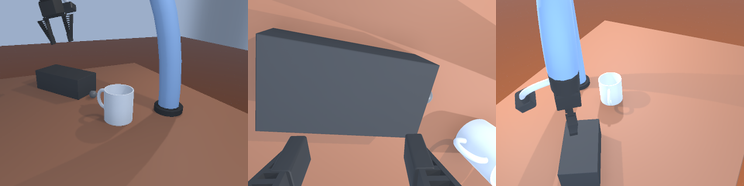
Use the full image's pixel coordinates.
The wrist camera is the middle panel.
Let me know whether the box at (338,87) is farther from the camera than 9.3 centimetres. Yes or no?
yes
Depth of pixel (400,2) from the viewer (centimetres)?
26.0 centimetres.
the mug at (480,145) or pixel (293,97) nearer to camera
The nearer one is pixel (293,97).
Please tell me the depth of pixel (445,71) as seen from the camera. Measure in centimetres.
31.8 centimetres or so.
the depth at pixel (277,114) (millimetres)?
Maybe 206 millimetres.
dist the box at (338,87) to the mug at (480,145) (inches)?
Just about 10.5 inches.
